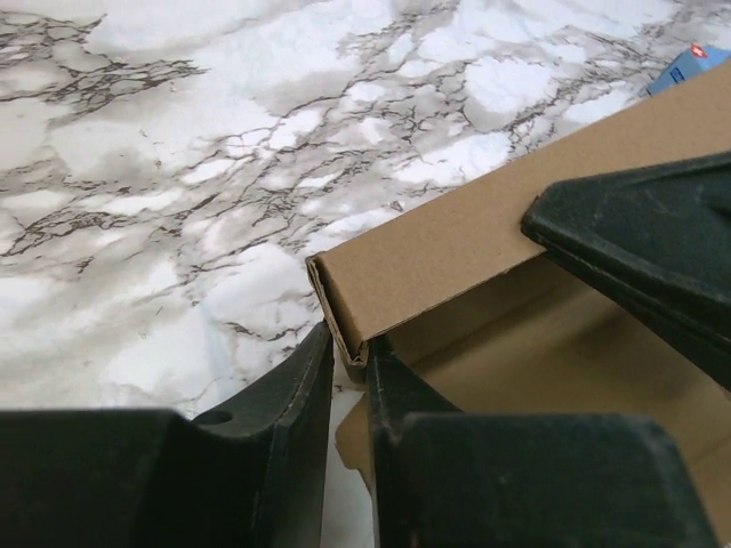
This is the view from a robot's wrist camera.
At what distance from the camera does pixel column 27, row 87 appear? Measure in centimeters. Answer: 19.6
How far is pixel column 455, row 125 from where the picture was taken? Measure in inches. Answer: 9.5
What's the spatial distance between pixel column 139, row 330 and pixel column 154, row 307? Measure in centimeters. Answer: 1.0
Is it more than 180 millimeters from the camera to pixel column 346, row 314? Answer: nope
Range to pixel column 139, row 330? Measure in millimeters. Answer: 164
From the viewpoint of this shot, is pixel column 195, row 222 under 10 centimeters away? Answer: nope
